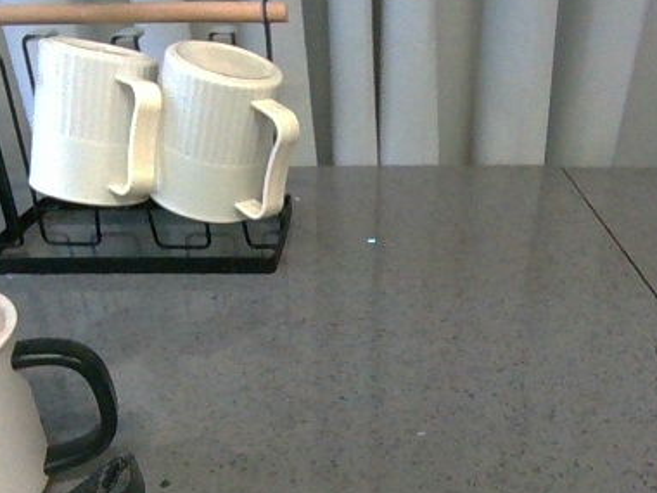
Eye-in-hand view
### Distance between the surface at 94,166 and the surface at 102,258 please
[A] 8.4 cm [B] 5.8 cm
[A]

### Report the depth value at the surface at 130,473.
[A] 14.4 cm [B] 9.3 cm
[B]

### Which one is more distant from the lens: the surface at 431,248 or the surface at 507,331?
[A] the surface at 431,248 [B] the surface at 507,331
[A]

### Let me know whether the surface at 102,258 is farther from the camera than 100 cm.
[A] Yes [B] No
[B]

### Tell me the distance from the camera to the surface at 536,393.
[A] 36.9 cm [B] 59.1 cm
[A]

